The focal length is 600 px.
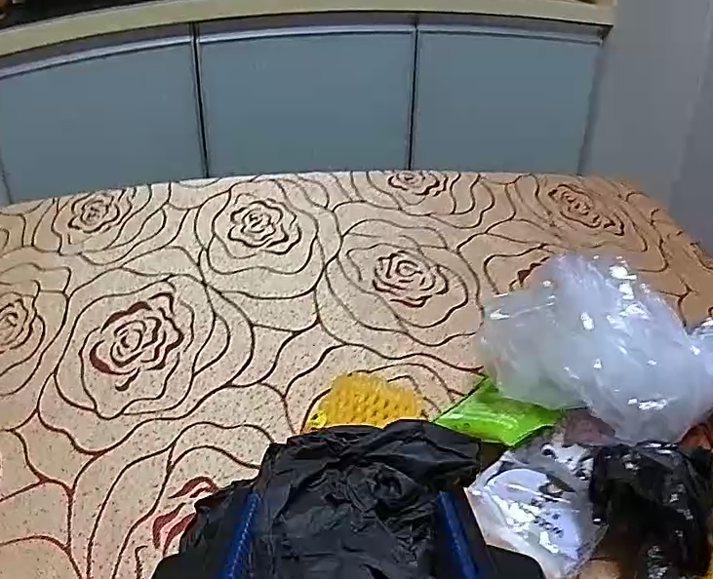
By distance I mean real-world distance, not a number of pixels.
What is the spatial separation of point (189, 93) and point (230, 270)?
65.2 centimetres

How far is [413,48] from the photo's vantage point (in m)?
0.964

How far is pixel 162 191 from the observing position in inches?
18.61

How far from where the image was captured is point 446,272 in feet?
1.254

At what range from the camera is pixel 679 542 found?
0.172m

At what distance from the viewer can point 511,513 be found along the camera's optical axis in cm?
20.9

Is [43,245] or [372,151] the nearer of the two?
[43,245]

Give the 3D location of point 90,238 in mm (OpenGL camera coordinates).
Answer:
(-198, 42, -420)

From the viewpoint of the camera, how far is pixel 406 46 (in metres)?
0.960

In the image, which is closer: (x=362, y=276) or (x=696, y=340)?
(x=696, y=340)

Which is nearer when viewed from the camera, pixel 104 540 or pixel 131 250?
pixel 104 540

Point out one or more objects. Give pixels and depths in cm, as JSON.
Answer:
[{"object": "crumpled black plastic bag", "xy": [359, 542], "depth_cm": 10.1}, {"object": "rose-patterned cloth", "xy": [32, 374], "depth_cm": 29.6}]

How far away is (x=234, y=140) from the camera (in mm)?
987

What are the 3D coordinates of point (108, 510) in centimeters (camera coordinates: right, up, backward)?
(-10.6, -9.2, -22.9)

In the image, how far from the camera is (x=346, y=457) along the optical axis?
11.9 centimetres

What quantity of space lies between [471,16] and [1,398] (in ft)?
3.092

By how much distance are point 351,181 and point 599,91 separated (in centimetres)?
81.4

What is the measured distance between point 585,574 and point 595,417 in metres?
0.064
